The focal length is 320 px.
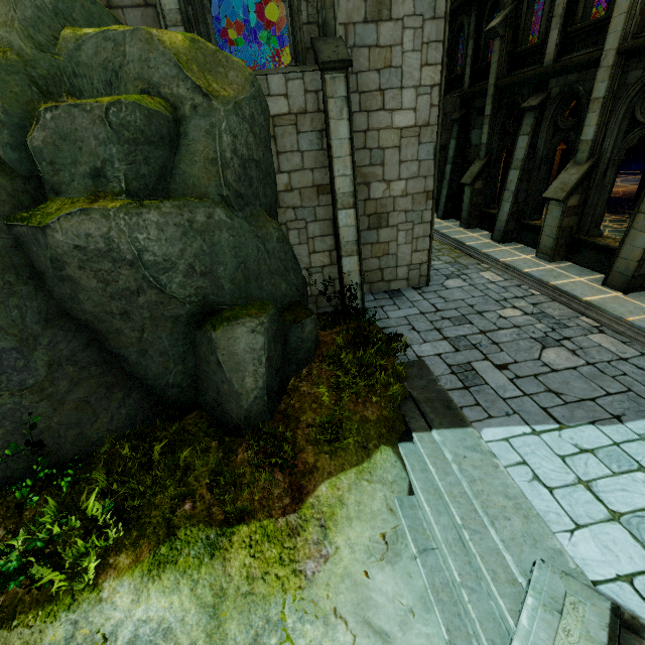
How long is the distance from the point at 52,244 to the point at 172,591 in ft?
16.0

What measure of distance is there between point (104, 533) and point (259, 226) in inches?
209

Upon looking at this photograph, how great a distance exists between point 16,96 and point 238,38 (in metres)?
4.84

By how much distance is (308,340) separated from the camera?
6680 millimetres

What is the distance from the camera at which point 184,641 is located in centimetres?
375

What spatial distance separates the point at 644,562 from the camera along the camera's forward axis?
11.8 feet

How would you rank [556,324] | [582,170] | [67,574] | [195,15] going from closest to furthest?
[67,574] < [195,15] < [556,324] < [582,170]

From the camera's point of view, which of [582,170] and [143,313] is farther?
[582,170]

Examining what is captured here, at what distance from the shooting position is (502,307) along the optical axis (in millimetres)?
8836

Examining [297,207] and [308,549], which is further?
[297,207]

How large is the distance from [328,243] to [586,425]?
664cm

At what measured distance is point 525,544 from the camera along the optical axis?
12.6 feet

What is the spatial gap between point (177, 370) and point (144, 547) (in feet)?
8.57

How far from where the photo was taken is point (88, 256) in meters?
4.52

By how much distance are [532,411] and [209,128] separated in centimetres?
724

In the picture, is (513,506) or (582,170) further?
(582,170)

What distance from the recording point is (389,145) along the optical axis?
28.1 feet

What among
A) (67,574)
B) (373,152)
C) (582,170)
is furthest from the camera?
(582,170)

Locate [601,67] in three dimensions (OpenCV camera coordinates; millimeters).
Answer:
(7345, -6734, 8500)

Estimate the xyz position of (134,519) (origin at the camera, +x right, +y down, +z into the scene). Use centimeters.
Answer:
(-272, 285, 467)

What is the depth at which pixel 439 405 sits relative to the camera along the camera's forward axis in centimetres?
591

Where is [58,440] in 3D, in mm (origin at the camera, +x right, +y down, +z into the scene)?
(-4041, 1816, 4945)

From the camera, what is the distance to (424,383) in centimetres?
647
